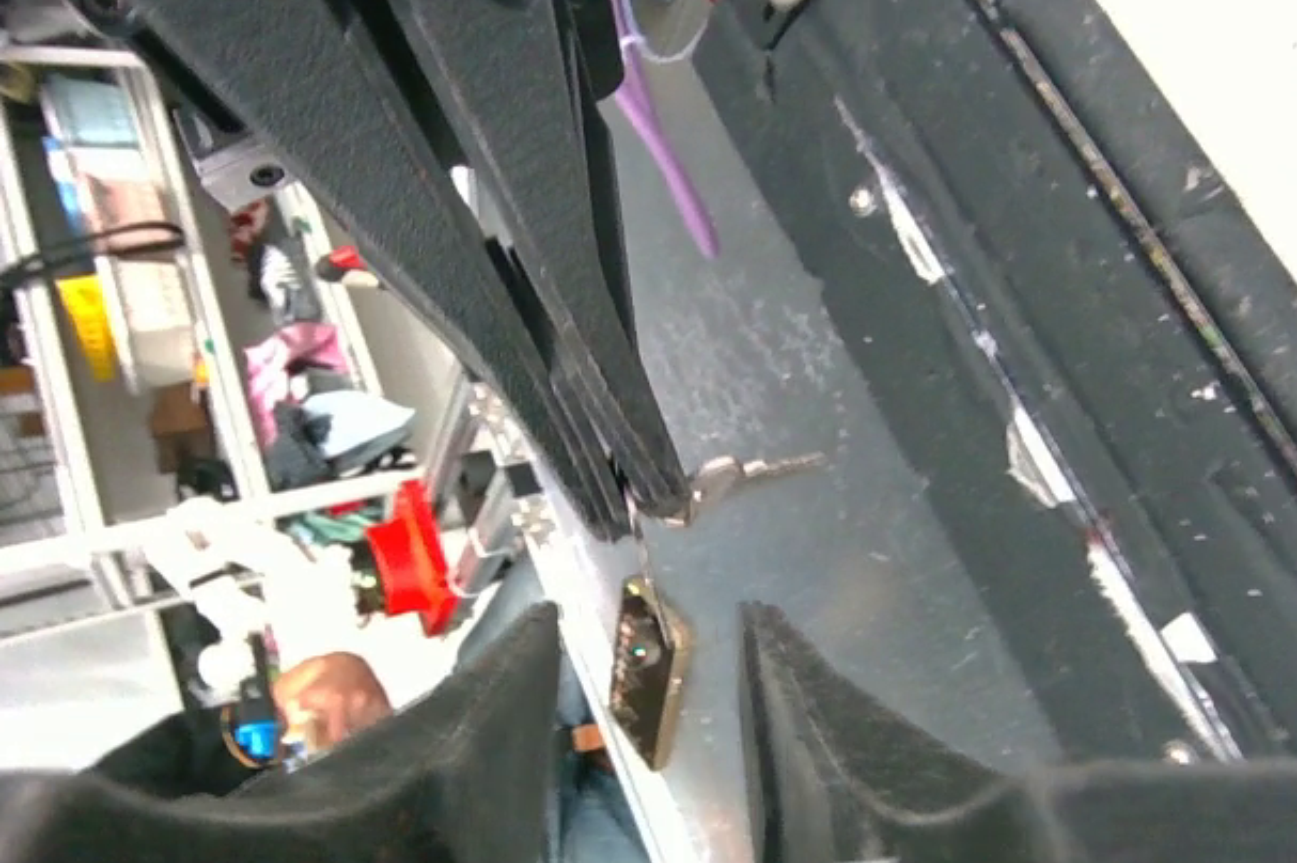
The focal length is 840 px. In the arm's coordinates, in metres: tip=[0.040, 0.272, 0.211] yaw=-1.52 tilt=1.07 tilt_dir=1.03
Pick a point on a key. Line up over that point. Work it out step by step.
Key: pixel (723, 475)
Where the gripper would land: (1227, 435)
Offset right in the image ~ -0.006 m
Offset up in the image ~ 0.022 m (measured in the arm's xy plane; from this camera angle, the point appears below the landing spot)
Image right, in the arm's axes = (cos(yaw), sin(yaw)) = (cos(-1.52), sin(-1.52)) = (0.051, -0.999)
Image up, in the arm's axes = (-sin(yaw), cos(yaw)) = (0.999, 0.051)
Move = offset right * image right + offset up * image up = -0.006 * (0.051, -0.999) + 0.022 * (0.999, 0.051) = (0.022, 0.007) m
Target = tip + move = (0.040, 0.272) + (0.022, 0.007) = (0.062, 0.279) m
Distance to move = sqrt(0.022**2 + 0.007**2) = 0.023 m
Already lined up (within 0.02 m)? 0.023 >= 0.02, so no
